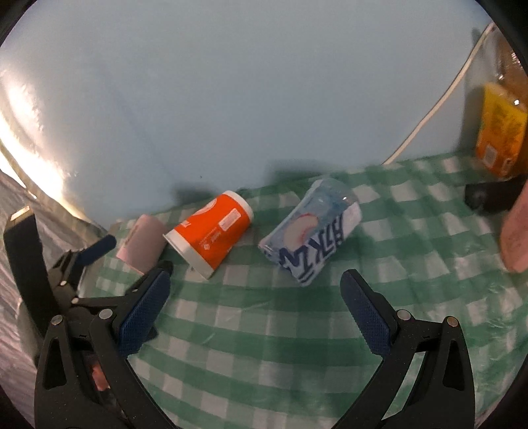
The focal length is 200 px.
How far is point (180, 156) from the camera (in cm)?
32.4
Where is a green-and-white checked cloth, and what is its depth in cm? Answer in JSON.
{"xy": [250, 349], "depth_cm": 19.5}
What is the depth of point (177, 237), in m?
0.231
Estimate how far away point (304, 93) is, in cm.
21.7
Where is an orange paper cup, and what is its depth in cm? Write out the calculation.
Pixel: (208, 234)
Edges: (197, 211), (231, 247)
Apparent size = √((231 - 197)² + (247 - 211)²) = 50 px
Real size ≈ 6.6 cm
Depth = focal length × real size / apparent size = 200 × 6.6 / 50 = 26.4 cm
